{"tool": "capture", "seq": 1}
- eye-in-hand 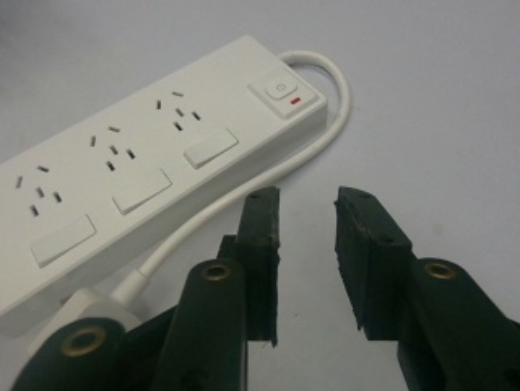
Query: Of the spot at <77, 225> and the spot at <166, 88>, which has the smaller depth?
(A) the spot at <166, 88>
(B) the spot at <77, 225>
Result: (B) the spot at <77, 225>
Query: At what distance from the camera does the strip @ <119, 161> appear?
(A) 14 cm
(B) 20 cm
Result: (B) 20 cm
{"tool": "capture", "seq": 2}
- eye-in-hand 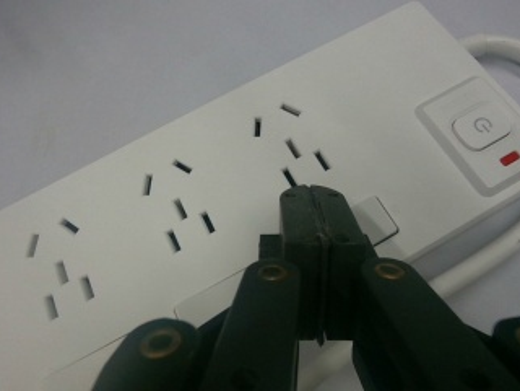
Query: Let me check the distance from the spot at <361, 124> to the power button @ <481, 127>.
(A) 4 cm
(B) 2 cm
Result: (A) 4 cm
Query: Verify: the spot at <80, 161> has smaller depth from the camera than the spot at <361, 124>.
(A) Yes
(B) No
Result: (B) No
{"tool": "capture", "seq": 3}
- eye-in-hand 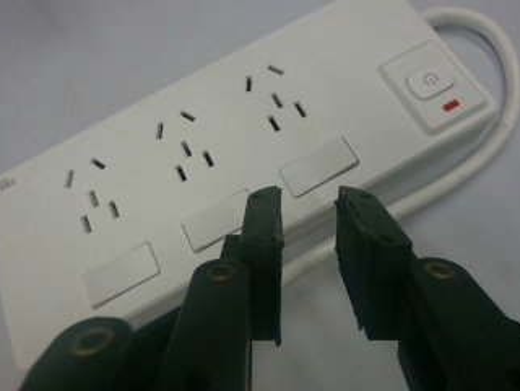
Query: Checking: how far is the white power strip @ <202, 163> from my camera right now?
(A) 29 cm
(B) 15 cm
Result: (B) 15 cm
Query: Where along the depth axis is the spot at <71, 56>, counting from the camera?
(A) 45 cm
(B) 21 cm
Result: (B) 21 cm
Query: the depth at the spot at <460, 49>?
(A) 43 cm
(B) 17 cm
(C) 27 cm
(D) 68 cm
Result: (B) 17 cm
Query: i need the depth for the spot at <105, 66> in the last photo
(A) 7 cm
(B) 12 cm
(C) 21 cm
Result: (C) 21 cm
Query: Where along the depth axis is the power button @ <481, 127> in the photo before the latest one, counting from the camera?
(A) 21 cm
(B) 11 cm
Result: (B) 11 cm
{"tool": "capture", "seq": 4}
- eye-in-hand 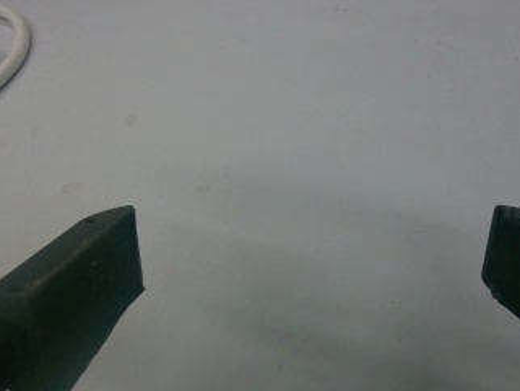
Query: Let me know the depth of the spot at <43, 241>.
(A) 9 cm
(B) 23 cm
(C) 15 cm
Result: (C) 15 cm
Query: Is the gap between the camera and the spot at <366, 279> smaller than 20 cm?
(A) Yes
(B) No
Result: (A) Yes
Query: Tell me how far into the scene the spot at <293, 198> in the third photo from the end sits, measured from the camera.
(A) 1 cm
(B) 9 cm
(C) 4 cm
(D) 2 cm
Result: (B) 9 cm
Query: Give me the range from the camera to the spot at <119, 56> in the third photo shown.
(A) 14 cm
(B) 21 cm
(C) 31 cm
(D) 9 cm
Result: (B) 21 cm
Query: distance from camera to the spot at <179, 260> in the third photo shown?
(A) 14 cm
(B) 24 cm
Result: (A) 14 cm
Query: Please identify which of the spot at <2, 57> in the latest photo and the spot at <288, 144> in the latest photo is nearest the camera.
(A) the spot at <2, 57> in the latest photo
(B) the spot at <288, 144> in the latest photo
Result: (B) the spot at <288, 144> in the latest photo
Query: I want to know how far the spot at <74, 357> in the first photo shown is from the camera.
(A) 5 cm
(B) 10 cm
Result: (A) 5 cm
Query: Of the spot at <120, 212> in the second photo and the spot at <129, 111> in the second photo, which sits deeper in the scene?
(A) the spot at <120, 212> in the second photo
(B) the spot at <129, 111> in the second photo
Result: (B) the spot at <129, 111> in the second photo
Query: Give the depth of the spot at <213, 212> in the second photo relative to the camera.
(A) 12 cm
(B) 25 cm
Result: (A) 12 cm
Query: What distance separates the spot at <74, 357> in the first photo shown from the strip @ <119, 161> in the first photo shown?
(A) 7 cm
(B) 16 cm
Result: (B) 16 cm
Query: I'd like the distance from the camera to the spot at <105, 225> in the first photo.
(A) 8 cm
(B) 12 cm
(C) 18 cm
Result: (C) 18 cm
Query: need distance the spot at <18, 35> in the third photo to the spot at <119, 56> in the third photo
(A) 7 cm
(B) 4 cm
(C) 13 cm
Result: (A) 7 cm
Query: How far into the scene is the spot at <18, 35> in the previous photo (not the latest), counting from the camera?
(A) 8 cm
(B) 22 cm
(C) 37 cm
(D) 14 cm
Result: (B) 22 cm
